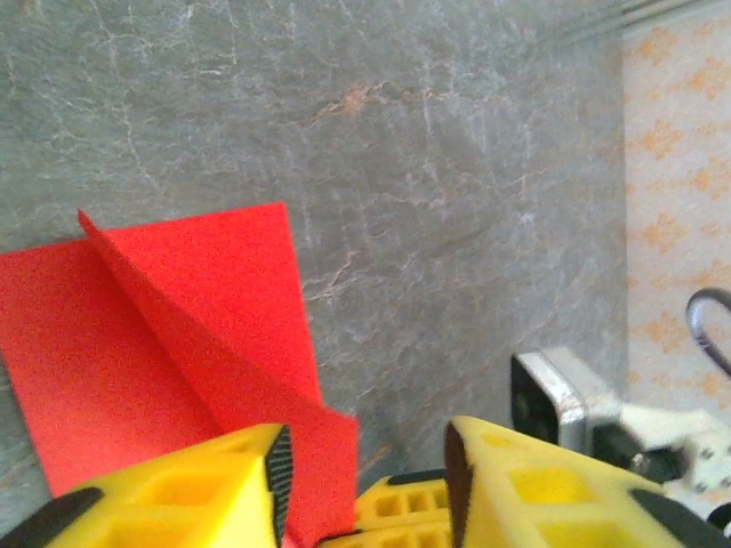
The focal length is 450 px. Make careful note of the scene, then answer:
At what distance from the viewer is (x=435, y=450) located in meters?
0.25

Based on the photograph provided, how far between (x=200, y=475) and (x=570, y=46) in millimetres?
526

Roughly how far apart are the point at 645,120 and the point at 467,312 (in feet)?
1.92

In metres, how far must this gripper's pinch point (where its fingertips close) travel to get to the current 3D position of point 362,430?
0.12

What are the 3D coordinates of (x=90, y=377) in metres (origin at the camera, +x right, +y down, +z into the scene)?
(-0.075, 0.029, 0.124)

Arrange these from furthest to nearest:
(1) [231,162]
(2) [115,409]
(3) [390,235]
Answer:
(3) [390,235] > (1) [231,162] > (2) [115,409]

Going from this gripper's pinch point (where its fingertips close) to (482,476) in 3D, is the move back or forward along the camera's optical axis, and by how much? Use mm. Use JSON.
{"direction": "back", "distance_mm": 27}

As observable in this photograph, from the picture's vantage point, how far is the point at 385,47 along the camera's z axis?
229 mm

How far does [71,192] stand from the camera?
0.404 ft

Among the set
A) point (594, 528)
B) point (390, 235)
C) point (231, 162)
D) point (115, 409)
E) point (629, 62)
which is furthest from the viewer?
point (629, 62)

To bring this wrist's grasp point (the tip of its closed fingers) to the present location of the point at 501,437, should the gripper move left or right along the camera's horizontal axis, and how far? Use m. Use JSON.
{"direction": "right", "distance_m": 0.024}

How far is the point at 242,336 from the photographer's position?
162mm

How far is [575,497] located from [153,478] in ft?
0.21

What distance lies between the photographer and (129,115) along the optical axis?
13.5 cm

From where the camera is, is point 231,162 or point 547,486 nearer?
point 547,486

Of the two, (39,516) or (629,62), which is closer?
(39,516)

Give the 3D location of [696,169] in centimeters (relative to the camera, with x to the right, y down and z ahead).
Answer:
(47.2, -14.8, 62.5)

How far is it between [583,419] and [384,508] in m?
0.09

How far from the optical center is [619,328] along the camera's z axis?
57.8 cm

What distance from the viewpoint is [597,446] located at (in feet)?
0.51

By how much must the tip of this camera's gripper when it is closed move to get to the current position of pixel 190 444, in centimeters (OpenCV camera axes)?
(-5.6, 2.0, 5.1)

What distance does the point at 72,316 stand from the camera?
0.12 m

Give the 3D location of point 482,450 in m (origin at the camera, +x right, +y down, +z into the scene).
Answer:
(0.021, 0.029, 0.075)

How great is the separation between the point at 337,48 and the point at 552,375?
0.549 feet

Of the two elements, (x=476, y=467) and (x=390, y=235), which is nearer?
(x=476, y=467)

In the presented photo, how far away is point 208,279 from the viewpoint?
0.15m

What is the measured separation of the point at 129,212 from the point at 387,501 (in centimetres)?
14.9
